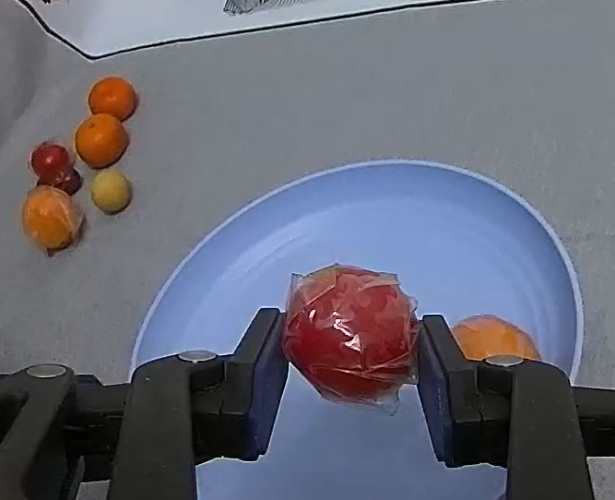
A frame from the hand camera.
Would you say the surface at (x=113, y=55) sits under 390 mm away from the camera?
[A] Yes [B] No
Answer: [B] No
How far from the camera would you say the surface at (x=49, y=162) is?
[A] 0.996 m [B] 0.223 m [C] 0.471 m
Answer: [C] 0.471 m
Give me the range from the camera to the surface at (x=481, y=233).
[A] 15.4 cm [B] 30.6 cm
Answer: [B] 30.6 cm
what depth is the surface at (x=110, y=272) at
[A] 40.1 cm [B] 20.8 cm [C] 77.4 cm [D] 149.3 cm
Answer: [A] 40.1 cm
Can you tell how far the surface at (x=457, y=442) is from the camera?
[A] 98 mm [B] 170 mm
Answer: [A] 98 mm
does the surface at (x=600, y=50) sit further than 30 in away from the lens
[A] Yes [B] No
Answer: [B] No
